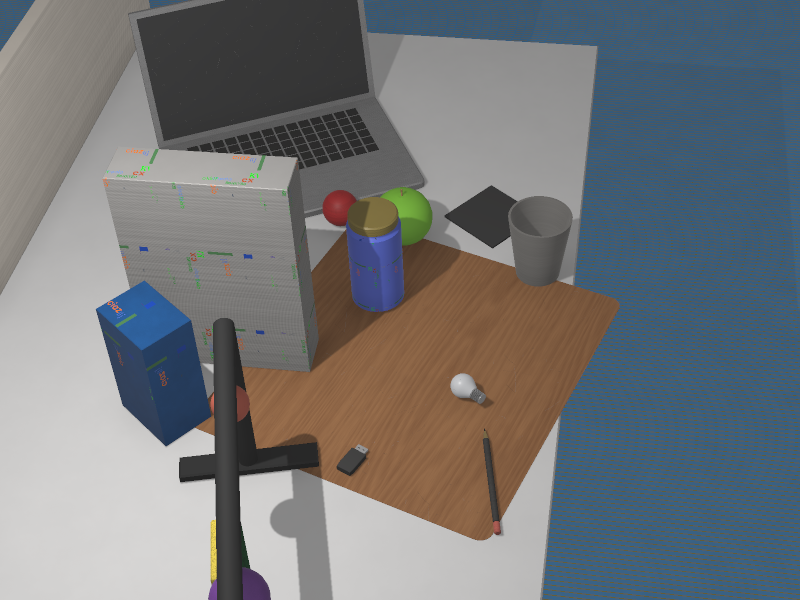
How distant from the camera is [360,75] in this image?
1.982 metres

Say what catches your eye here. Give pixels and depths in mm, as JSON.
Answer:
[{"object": "jar", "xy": [375, 254], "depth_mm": 1606}, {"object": "laptop", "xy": [273, 90], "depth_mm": 1948}]

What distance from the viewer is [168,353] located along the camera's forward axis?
57.19 inches

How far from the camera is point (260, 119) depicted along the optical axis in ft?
6.445

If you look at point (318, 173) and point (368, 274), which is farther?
point (318, 173)

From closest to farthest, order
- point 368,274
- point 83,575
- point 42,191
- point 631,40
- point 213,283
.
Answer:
1. point 83,575
2. point 213,283
3. point 368,274
4. point 42,191
5. point 631,40

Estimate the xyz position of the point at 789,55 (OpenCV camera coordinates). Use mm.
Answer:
(952, -598, 3182)

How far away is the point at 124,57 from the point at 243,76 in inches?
11.67

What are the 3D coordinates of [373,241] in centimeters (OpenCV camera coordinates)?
(-3.2, -7.2, 159.3)

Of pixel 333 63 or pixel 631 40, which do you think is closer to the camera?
pixel 333 63

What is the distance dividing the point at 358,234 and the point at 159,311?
27.4 centimetres

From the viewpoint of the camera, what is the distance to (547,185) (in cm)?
185.6

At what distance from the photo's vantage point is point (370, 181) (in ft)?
6.096

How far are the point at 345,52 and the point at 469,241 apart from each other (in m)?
0.385

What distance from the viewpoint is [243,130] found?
1.957 metres

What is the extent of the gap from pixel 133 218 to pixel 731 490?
1.241 metres

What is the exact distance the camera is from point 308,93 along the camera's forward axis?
6.458ft

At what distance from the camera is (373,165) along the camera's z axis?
1.884 metres
